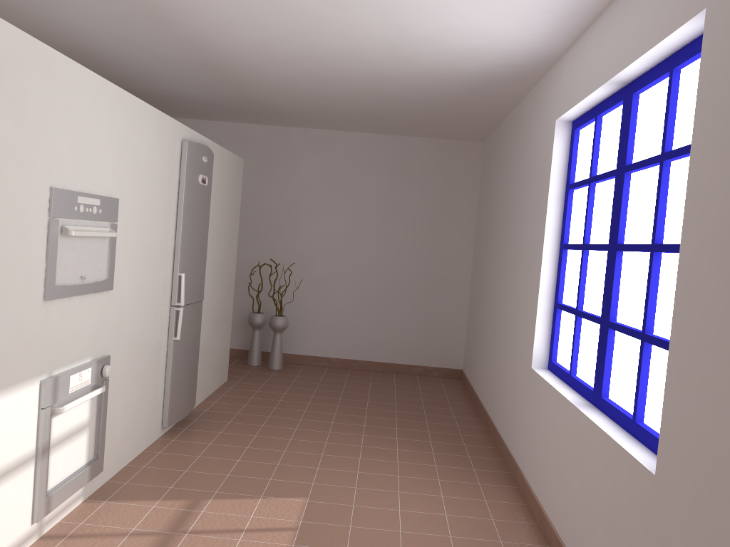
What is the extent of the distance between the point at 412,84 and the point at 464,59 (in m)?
0.74

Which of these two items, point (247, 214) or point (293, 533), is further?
point (247, 214)

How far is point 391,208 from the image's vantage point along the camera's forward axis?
665cm

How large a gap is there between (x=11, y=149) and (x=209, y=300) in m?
2.78

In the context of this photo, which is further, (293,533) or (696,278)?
(293,533)

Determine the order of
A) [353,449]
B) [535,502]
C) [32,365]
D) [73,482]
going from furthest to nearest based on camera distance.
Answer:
1. [353,449]
2. [535,502]
3. [73,482]
4. [32,365]

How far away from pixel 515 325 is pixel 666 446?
7.59ft

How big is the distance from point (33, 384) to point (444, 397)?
3918 millimetres

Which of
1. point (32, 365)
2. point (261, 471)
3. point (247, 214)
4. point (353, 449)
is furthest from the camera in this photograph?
point (247, 214)

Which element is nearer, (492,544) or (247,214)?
(492,544)

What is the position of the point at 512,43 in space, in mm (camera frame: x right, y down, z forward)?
(800, -1250, 3437)

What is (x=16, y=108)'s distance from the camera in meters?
2.24

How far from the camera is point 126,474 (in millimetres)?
3403

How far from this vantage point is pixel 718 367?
1.65 meters

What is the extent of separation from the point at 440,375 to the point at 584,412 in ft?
13.2

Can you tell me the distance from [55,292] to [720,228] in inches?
94.9

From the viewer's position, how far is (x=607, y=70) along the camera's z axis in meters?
2.77

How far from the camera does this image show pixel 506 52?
3.59m

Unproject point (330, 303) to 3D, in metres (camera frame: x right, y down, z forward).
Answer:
(-0.37, 0.31, 6.72)

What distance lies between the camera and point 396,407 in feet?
17.3

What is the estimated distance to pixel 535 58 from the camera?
3663mm

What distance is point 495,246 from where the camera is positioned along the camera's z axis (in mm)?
5274

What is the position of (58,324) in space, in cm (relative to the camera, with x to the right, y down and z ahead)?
(-129, 22, 267)
